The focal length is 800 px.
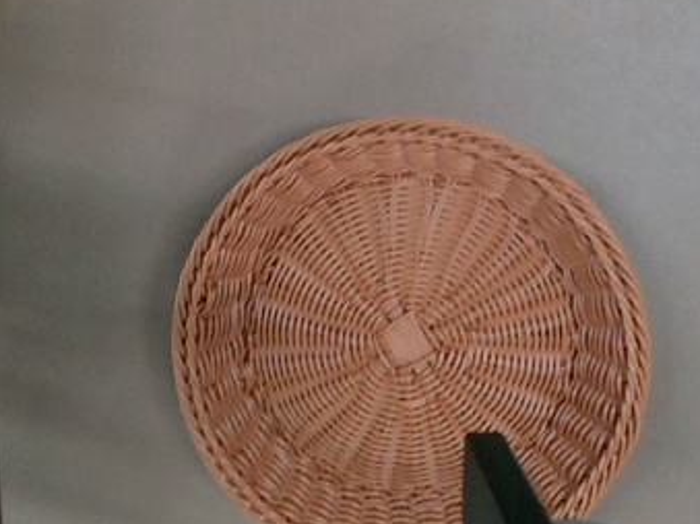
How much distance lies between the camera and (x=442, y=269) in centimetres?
53.2

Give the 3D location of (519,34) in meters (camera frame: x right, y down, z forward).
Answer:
(0.110, -0.149, 0.510)

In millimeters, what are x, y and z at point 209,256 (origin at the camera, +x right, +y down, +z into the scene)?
(-88, -4, 503)

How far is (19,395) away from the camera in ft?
1.956

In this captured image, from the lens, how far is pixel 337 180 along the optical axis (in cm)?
52.0

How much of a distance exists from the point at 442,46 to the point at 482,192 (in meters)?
0.100

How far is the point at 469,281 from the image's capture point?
531 mm

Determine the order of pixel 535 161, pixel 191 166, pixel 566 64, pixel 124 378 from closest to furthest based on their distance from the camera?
pixel 535 161 → pixel 566 64 → pixel 191 166 → pixel 124 378

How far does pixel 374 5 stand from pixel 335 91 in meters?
0.063

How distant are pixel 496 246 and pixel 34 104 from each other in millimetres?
336

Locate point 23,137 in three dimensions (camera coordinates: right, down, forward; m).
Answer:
(-0.232, -0.089, 0.559)

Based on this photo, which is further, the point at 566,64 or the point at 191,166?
the point at 191,166

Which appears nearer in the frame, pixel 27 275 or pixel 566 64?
pixel 566 64

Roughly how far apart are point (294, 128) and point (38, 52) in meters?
0.191

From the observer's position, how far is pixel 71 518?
0.610m

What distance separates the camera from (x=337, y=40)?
20.58 inches

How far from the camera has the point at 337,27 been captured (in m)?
0.521

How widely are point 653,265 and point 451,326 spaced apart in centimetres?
13.8

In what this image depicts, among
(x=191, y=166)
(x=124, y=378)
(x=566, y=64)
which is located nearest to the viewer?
(x=566, y=64)

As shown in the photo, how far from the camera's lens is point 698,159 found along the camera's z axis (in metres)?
0.514

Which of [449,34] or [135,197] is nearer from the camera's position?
[449,34]

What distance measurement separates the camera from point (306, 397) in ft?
1.828
